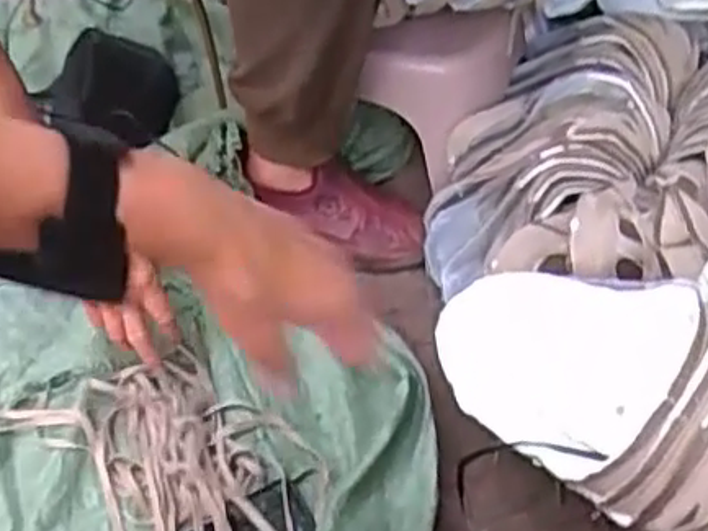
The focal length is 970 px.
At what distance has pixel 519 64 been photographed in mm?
1043

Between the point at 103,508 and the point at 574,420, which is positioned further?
the point at 103,508

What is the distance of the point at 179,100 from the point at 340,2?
53.0 centimetres

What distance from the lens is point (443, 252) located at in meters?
0.98

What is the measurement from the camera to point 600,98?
93.8cm

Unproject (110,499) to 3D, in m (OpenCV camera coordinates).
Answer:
(-0.222, 0.213, 0.887)

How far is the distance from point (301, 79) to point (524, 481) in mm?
420

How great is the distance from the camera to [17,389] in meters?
0.96

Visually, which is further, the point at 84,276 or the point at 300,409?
the point at 300,409

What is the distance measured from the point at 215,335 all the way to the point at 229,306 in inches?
19.42

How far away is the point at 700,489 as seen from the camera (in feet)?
2.11

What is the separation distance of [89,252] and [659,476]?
0.42 m

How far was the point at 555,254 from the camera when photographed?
33.25 inches

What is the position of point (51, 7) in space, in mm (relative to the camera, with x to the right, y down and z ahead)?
(-419, -359, 1362)

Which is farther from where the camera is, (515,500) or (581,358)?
(515,500)

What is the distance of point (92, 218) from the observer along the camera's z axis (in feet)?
1.35

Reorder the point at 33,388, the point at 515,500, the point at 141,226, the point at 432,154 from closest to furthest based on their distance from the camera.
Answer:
the point at 141,226, the point at 515,500, the point at 33,388, the point at 432,154

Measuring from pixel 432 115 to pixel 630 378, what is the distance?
43.1 centimetres

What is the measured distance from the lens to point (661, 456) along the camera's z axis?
0.65 meters

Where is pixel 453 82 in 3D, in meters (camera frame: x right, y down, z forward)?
(0.104, -0.191, 1.006)

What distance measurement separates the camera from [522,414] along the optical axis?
0.77 meters

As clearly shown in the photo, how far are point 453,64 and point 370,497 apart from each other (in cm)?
44.7

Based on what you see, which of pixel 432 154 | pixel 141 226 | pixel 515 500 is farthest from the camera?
pixel 432 154
